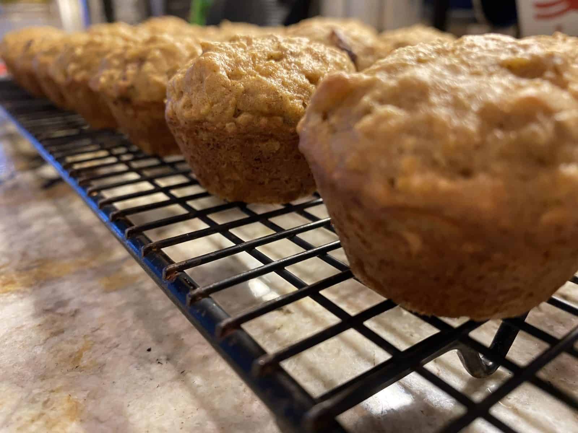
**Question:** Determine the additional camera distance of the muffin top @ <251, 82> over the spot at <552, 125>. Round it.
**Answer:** 6 cm.

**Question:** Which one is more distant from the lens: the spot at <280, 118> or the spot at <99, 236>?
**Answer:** The spot at <99, 236>.

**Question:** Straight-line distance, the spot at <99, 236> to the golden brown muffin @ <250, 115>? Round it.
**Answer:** 9 cm.

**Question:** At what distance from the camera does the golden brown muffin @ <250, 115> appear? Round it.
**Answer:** 22 cm.

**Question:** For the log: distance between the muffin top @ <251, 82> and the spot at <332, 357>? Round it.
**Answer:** 9 cm.

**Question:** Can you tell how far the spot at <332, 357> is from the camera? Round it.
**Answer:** 19 cm.

